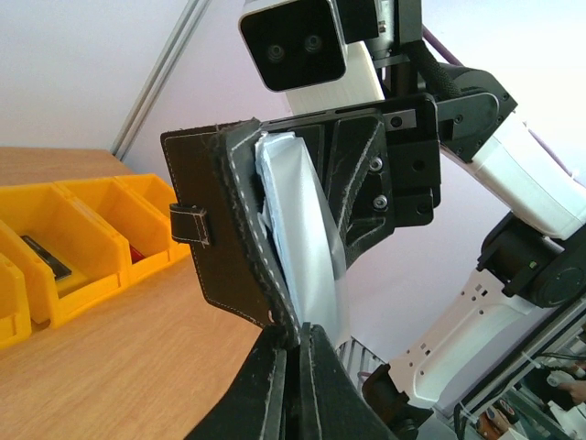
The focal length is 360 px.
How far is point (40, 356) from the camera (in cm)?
38.0
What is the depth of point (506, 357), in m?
0.744
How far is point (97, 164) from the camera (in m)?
0.781
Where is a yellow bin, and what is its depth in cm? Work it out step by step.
Pixel: (15, 316)
Opposite edges: (15, 267), (15, 343)
Size in pixels = 343 - 267 = 76 px
Real size ≈ 7.4 cm
Distance from the camera = focal length × real size / size in pixels = 360 × 7.4 / 76 = 35.1 cm
